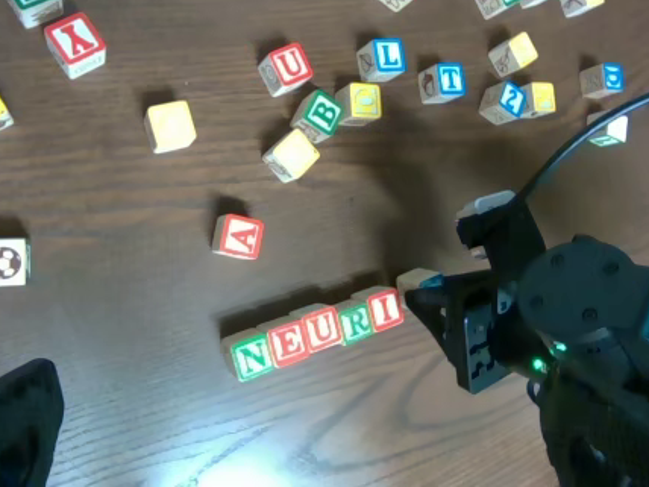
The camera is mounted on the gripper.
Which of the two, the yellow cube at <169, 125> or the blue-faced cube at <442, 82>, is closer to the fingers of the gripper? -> Nearer: the yellow cube
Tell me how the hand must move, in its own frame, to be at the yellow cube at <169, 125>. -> 9.4 cm left, 2.9 cm down and 28.5 cm forward
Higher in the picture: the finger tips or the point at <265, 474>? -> The finger tips
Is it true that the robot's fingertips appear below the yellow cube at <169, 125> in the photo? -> Yes
